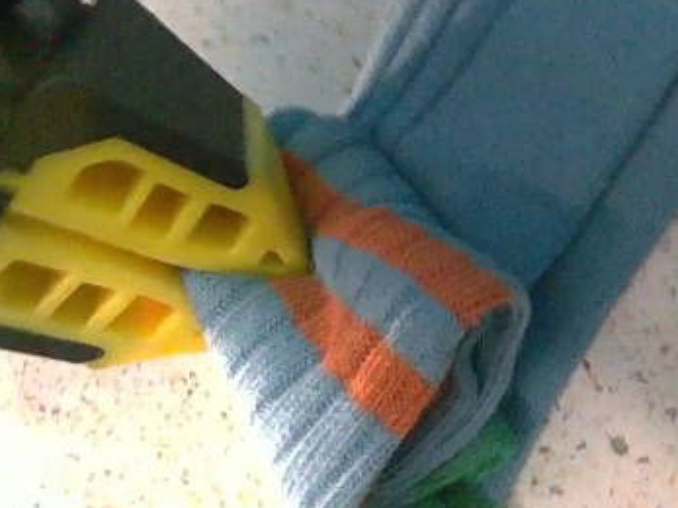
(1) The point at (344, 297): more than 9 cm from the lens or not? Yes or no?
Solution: Yes.
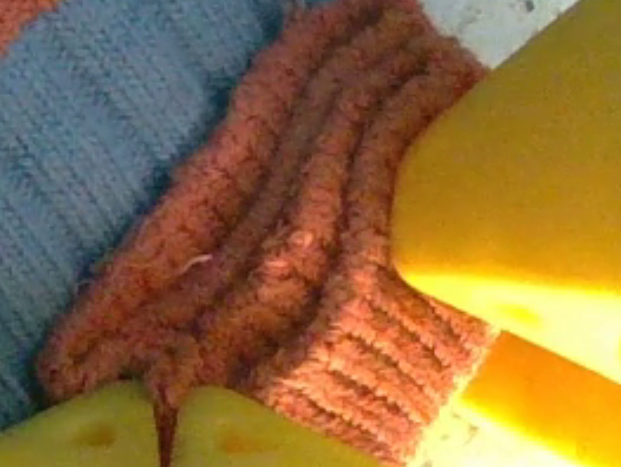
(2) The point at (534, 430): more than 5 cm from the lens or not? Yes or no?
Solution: Yes.
